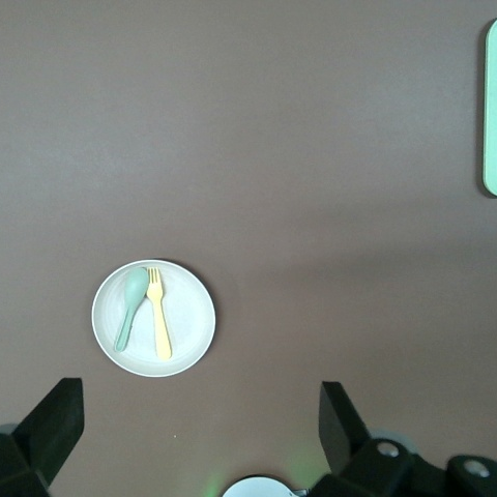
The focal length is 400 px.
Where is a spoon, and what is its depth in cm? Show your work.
Location: (138, 276)
Opposite edges: (116, 350), (142, 267)
Span in pixels = sqrt((142 - 116)^2 + (350 - 267)^2) = 87 px
Physical span: about 14.9 cm
Depth = focal length * physical span / span in pixels = 400 * 14.9 / 87 = 68.5 cm
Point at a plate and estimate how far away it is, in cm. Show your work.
Location: (188, 308)
Opposite edges: (92, 318), (214, 318)
Span in pixels = 214 - 92 = 122 px
Physical span: about 19.9 cm
Depth = focal length * physical span / span in pixels = 400 * 19.9 / 122 = 65.2 cm
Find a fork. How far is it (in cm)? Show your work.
Location: (154, 292)
Opposite edges: (151, 267), (164, 359)
Span in pixels = sqrt((164 - 151)^2 + (359 - 267)^2) = 93 px
Physical span: about 16.0 cm
Depth = focal length * physical span / span in pixels = 400 * 16.0 / 93 = 68.8 cm
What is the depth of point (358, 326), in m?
0.673
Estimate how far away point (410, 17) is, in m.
0.587
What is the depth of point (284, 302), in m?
0.666
